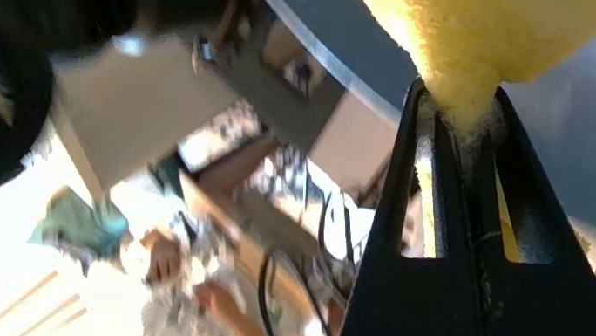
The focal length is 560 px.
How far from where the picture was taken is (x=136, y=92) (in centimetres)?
174.6

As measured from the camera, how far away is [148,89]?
176.3 cm

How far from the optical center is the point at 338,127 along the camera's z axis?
424 millimetres

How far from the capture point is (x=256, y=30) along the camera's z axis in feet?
1.436

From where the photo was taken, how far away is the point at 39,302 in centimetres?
352.3

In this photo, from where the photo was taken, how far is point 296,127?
0.450m

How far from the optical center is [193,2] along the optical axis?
392 mm

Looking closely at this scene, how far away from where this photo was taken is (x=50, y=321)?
3.564m

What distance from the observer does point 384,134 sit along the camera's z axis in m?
0.399
